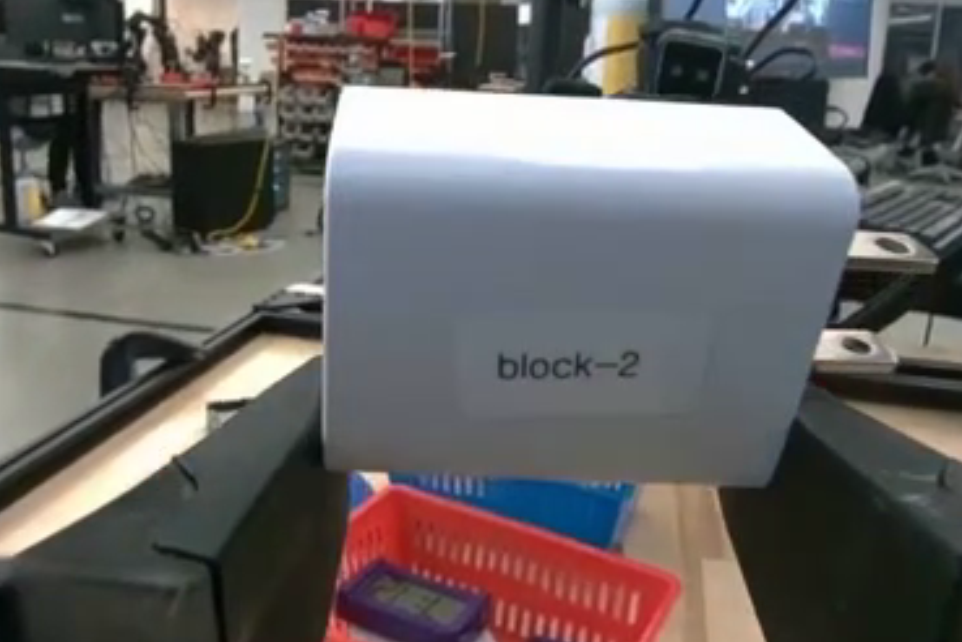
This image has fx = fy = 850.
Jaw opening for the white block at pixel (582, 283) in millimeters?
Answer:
44 mm.
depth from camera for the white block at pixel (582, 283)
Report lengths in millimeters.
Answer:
73 mm.
